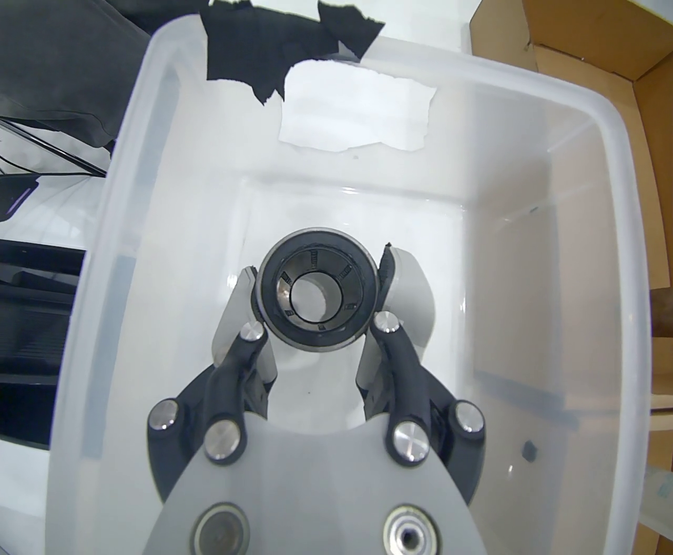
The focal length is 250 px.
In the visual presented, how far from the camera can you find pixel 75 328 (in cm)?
7.1

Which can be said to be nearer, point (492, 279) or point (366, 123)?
point (366, 123)

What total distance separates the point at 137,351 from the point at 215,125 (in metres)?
0.12

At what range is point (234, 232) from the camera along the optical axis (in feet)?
0.57

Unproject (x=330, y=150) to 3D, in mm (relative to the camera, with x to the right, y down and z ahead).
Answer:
(1, -71, 152)

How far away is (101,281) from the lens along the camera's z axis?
2.95 inches

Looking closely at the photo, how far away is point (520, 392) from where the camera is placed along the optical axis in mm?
127

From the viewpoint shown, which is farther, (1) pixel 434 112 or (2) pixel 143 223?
(1) pixel 434 112

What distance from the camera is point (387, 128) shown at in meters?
0.13

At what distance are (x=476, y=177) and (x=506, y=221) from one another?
0.111 ft

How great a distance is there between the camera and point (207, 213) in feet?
0.56

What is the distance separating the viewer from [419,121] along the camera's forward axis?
4.82 inches

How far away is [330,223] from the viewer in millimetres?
182

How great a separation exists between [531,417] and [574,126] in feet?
0.46

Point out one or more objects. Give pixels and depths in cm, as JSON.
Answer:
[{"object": "bearing", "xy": [318, 337], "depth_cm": 10.3}]

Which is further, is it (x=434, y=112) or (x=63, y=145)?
(x=63, y=145)

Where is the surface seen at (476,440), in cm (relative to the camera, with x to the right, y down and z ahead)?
(3.9, 4.6, 6.3)

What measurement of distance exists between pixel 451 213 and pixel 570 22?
0.743ft
